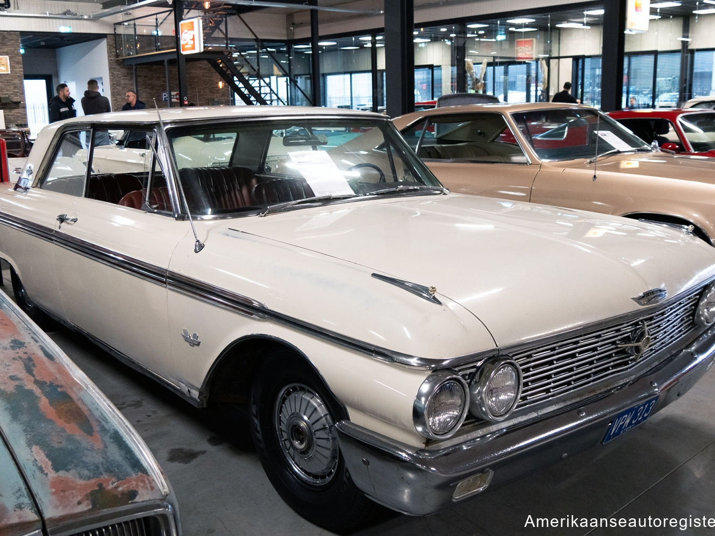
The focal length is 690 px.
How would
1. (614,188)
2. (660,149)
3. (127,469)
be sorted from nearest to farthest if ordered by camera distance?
1. (127,469)
2. (614,188)
3. (660,149)

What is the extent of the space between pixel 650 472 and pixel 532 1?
1725 centimetres

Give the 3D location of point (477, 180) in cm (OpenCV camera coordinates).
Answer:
(97, -71, 563)

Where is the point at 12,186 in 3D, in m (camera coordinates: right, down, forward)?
(-2.26, -0.54, 4.49)

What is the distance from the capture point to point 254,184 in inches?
130

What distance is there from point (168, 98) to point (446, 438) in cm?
2187

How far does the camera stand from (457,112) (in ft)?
19.7

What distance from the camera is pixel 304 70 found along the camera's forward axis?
2451cm

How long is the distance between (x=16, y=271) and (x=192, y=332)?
211 cm

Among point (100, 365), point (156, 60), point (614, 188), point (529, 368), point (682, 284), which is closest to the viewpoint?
point (529, 368)

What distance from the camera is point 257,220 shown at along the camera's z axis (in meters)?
2.90

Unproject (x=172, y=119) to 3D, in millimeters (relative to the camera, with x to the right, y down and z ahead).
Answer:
(-839, -671, 3111)

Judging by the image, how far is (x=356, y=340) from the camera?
2030 mm

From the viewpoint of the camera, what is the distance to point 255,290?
2400mm

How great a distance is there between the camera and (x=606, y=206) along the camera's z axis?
491 cm

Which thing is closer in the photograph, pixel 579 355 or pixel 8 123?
pixel 579 355

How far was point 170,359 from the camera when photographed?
2.85 m

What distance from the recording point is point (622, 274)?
2.41 meters

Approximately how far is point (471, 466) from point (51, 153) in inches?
129

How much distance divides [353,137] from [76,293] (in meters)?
1.64

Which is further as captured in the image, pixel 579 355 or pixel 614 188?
pixel 614 188

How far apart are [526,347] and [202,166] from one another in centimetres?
191

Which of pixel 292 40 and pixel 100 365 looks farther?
pixel 292 40
